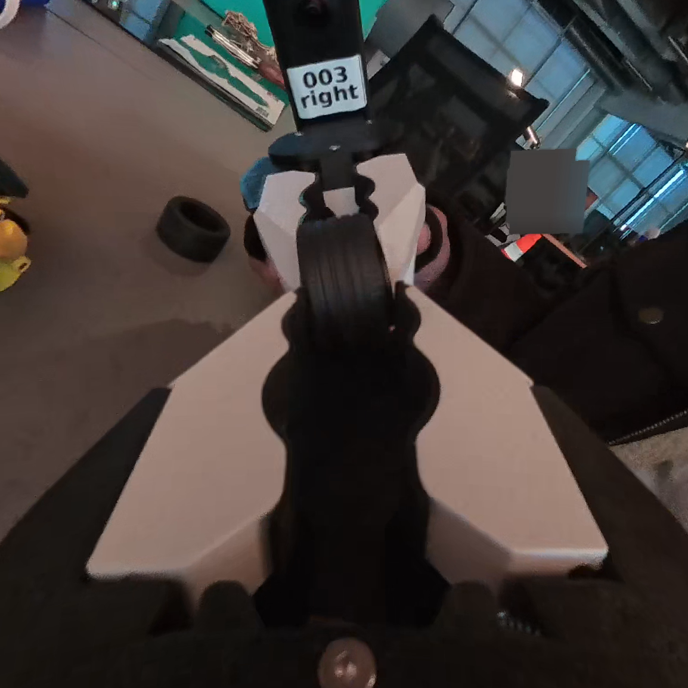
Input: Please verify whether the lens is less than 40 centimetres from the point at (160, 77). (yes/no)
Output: no
